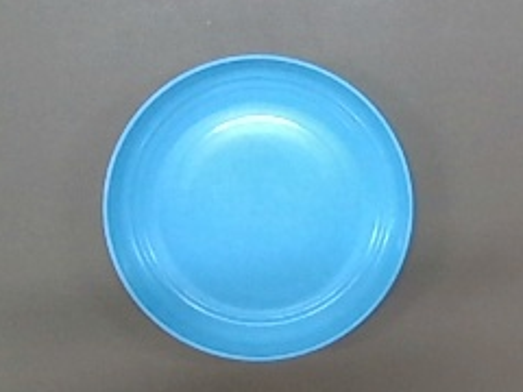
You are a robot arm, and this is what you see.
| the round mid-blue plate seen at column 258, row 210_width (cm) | 19.7 |
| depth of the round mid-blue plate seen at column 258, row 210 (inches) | 22.0 |
